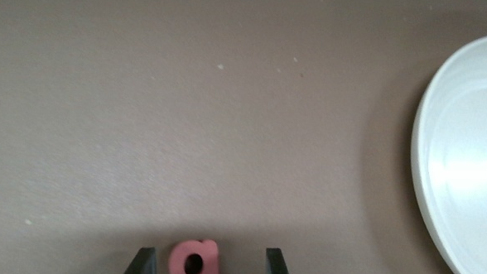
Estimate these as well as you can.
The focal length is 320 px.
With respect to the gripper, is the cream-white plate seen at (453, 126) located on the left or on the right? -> right
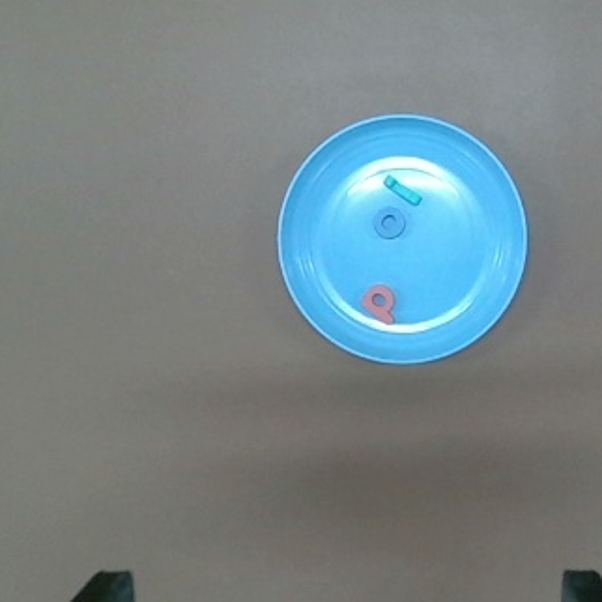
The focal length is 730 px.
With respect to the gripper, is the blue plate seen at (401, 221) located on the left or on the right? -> right
